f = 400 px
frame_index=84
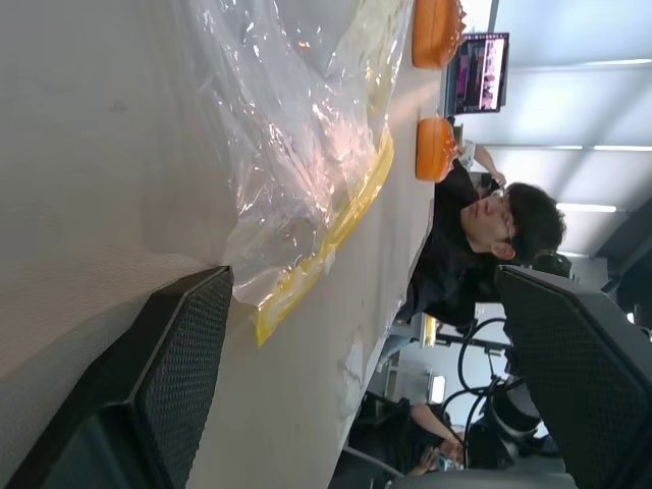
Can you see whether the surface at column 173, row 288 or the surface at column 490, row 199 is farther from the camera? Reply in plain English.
Seen from the camera, of the surface at column 173, row 288 and the surface at column 490, row 199 the further one is the surface at column 490, row 199.
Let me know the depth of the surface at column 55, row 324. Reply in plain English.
The surface at column 55, row 324 sits 0.068 m from the camera.
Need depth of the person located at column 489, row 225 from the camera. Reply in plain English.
The camera is separated from the person located at column 489, row 225 by 1.005 m.
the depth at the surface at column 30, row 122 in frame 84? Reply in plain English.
The camera sees the surface at column 30, row 122 in frame 84 at a depth of 0.063 m.
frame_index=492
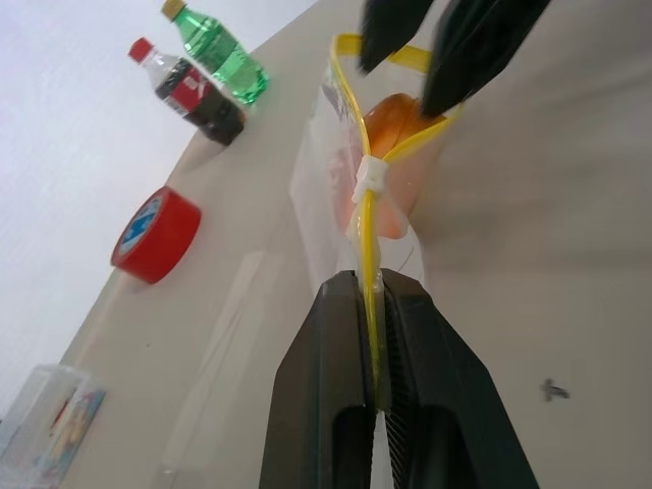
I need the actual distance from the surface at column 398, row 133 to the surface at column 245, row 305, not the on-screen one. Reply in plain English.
The 3D distance between the surface at column 398, row 133 and the surface at column 245, row 305 comes to 0.182 m.
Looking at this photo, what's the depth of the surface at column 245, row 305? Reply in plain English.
The camera depth at the surface at column 245, row 305 is 0.286 m.
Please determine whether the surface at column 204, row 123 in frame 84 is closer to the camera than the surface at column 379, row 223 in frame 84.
yes
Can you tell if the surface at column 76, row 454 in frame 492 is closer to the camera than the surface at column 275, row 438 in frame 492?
no
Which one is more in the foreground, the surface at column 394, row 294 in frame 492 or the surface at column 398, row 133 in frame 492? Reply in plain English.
From the camera's viewpoint, the closer of the surface at column 394, row 294 in frame 492 and the surface at column 398, row 133 in frame 492 is the surface at column 394, row 294 in frame 492.
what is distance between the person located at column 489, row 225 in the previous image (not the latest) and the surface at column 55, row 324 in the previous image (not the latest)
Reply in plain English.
Straight-line distance, the person located at column 489, row 225 in the previous image (not the latest) to the surface at column 55, row 324 in the previous image (not the latest): 1.042 m.
